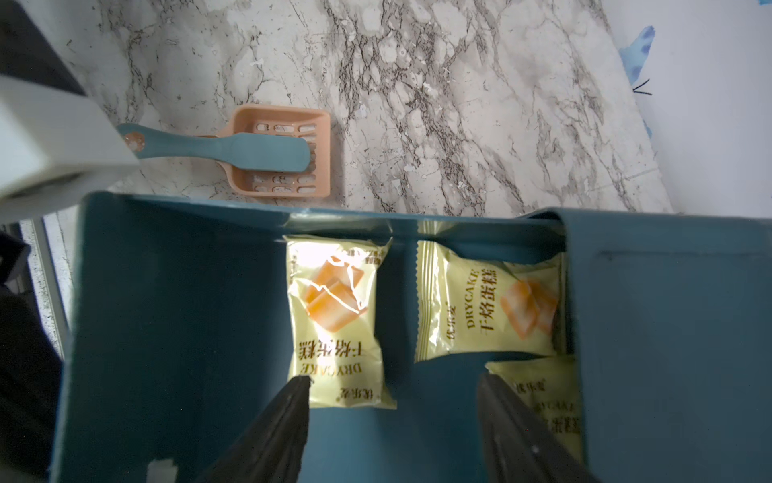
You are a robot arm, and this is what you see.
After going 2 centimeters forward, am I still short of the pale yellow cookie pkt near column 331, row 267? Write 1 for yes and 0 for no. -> 1
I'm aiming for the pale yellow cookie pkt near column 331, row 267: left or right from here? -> left
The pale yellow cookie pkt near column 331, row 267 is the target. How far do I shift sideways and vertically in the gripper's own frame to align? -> 2.6 centimeters to the left / 2.4 centimeters up
